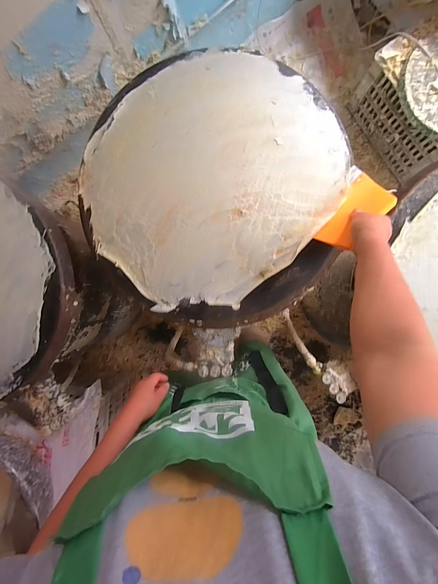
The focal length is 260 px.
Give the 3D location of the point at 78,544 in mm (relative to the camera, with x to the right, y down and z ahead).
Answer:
(-106, 190, 199)

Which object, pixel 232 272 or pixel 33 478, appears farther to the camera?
pixel 33 478

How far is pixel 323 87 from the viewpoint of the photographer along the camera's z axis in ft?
4.393

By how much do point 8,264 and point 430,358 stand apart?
2.807ft

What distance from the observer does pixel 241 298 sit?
1.926 feet

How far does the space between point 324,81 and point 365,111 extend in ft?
0.956

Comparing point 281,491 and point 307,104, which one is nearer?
point 281,491

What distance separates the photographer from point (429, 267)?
587mm

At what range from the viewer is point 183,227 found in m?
0.597

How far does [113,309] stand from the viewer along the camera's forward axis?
1.041 meters

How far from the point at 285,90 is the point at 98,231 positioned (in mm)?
534

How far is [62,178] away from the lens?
1.308m

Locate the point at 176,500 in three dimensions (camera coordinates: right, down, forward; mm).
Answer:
(-35, 176, 223)

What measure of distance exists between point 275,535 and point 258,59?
32.30 inches

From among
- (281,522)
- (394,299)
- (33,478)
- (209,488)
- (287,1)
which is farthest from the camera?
(287,1)

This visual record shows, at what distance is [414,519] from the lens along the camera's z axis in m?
0.182

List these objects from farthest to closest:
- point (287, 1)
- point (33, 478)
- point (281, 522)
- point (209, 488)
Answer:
point (287, 1)
point (33, 478)
point (209, 488)
point (281, 522)

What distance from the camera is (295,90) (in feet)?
1.957

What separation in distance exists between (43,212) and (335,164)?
0.709m

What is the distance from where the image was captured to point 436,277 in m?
0.585

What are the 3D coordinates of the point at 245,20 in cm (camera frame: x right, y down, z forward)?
(11.5, -119.8, 116.2)

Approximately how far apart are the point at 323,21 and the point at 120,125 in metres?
1.392

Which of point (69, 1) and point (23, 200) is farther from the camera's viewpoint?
point (69, 1)
